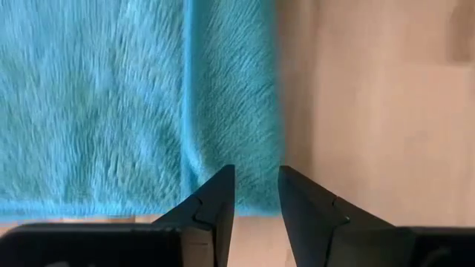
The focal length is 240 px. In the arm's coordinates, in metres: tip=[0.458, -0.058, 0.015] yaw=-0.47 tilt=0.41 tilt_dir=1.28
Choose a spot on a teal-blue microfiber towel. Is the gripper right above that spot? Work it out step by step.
Teal-blue microfiber towel: pixel (139, 99)
Going straight down, the gripper lands at: (261, 174)
Gap right in the picture: about -0.062 m
Gap up in the picture: about 0.038 m
Picture right, in the arm's axes = (cos(yaw), sin(yaw)) = (cos(-0.47), sin(-0.47)) = (0.892, -0.453)
Picture up, in the arm's axes = (-sin(yaw), cos(yaw)) = (0.453, 0.892)
Move = gap right * picture right + gap up * picture up = -0.062 * (0.892, -0.453) + 0.038 * (0.453, 0.892) = (-0.038, 0.062) m
Target = tip + move = (0.458, -0.058) + (-0.038, 0.062) = (0.420, 0.004) m
Length of the move = sqrt((-0.038)^2 + 0.062^2) = 0.073 m
Lined up (within 0.02 m)? 0.073 >= 0.02, so no
